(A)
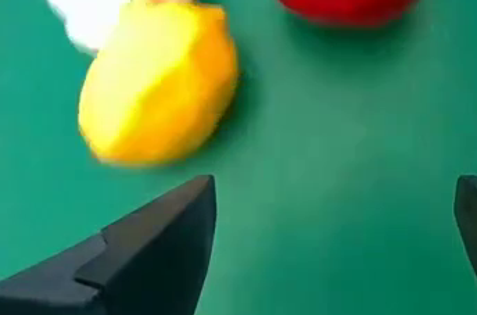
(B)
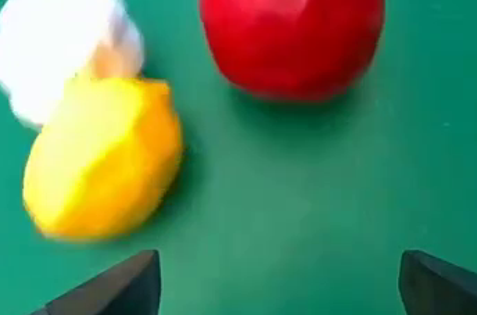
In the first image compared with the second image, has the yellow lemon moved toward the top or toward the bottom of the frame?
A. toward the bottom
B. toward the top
B
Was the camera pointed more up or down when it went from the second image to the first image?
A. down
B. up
A
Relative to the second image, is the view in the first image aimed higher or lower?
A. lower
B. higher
A
